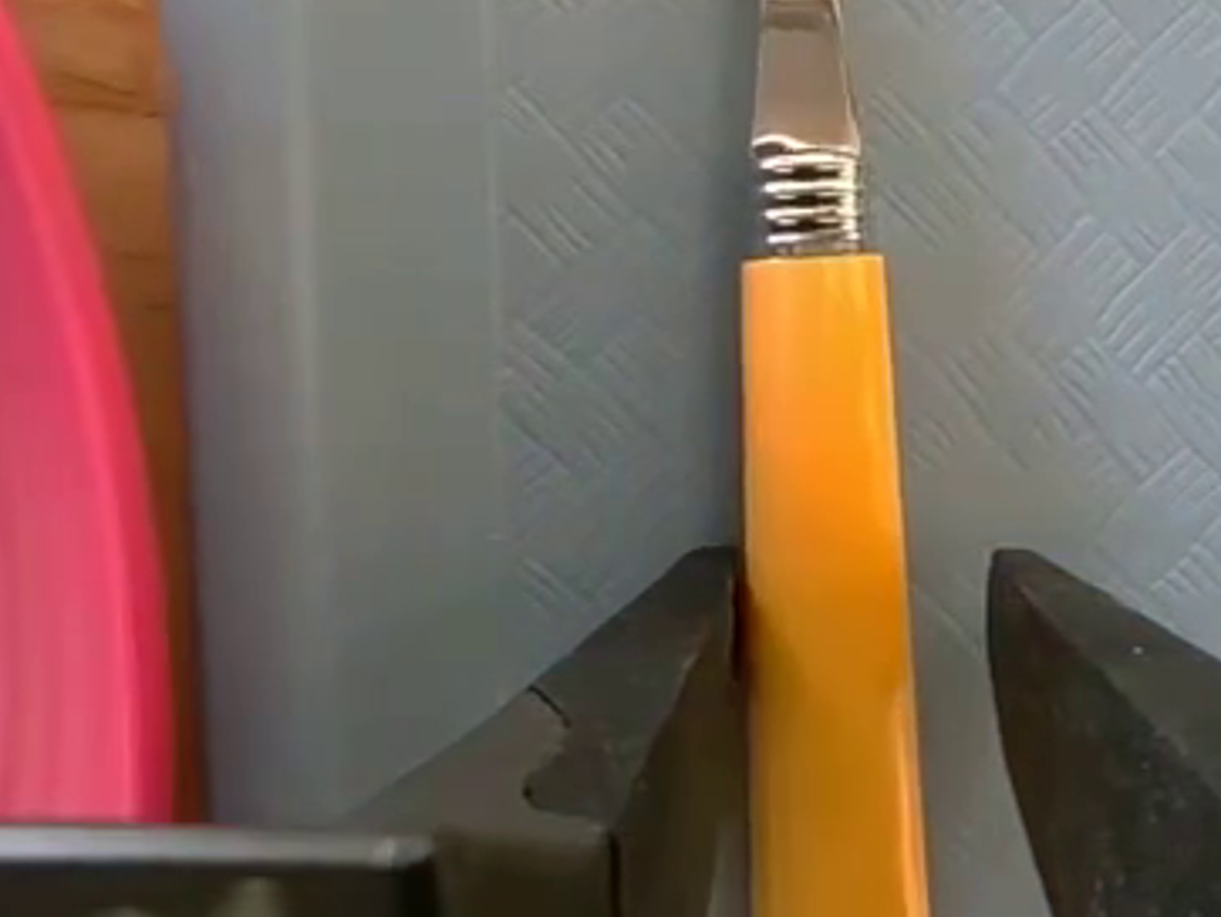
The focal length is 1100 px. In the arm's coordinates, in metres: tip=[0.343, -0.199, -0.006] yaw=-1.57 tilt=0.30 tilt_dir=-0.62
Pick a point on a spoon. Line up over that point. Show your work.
Spoon: at (838, 797)
Spot straight below the gripper: (873, 604)
Gap right in the picture ≈ -0.007 m
Gap up in the picture ≈ -0.014 m
Picture right, in the arm's axes = (cos(yaw), sin(yaw)) = (cos(-1.57), sin(-1.57)) = (0.001, -1.000)
Picture up, in the arm's axes = (-sin(yaw), cos(yaw)) = (1.000, 0.001)
Move = gap right · picture right + gap up · picture up = -0.007 · (0.001, -1.000) + (-0.014) · (1.000, 0.001) = (-0.014, 0.007) m
Goal = tip + move = (0.343, -0.199) + (-0.014, 0.007) = (0.329, -0.192) m
Distance to move = √((-0.014)² + 0.007²) = 0.016 m
Lined up before the move (within 0.02 m)? 0.016 < 0.02, so yes
